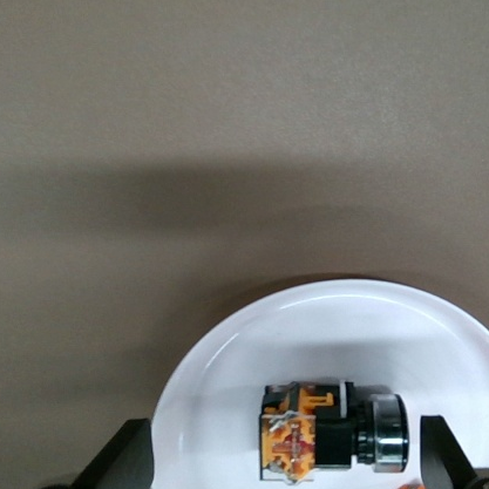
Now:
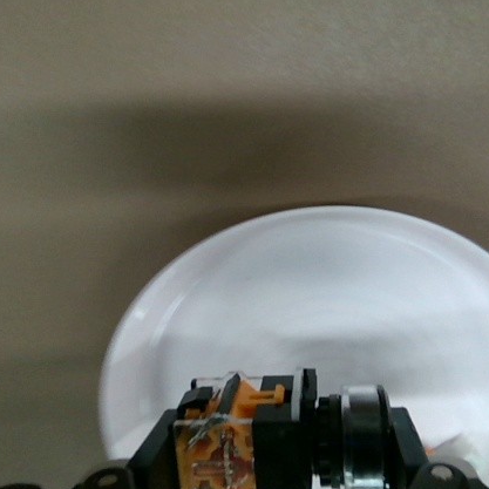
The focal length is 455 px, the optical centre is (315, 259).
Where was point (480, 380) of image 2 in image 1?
[459, 415]
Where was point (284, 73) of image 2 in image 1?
[310, 174]
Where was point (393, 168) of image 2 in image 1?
[390, 245]
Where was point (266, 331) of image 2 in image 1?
[287, 374]
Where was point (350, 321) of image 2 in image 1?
[354, 366]
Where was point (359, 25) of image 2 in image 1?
[367, 142]
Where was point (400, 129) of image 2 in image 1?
[396, 217]
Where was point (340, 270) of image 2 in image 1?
[348, 324]
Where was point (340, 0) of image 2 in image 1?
[353, 124]
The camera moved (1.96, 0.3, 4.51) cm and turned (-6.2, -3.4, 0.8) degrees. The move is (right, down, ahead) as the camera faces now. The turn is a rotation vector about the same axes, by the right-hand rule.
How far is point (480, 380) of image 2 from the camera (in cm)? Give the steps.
Same point in image 1: (459, 415)
Lens distortion: small
With the camera's turn undone = (459, 415) rotated by (6.2, 3.4, -0.8) degrees = (486, 362)
Shift in y = 362 − 380 = -18 px
Pixels from centre = 362 − 259 = 103 px
Depth = (focal length × move down − pixels from centre × move ahead) ÷ shift = (455 × 0.3 − 103 × 4.51) ÷ (-18) = (136.5 − 464.53) ÷ (-18) = -328.03 ÷ (-18) = 18.2 cm
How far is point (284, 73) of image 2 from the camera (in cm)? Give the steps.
Same point in image 1: (310, 174)
Lens distortion: small
With the camera's turn undone = (310, 174) rotated by (6.2, 3.4, -0.8) degrees = (336, 122)
Shift in x = 336 − 284 = 52 px
Pixels from centre = 336 − 315 = 21 px
Depth = (focal length × move right − pixels from centre × move ahead) ÷ shift = (455 × 1.96 − 21 × 4.51) ÷ 52 = (891.8 − 94.71) ÷ 52 = 797.09 ÷ 52 = 15.3 cm
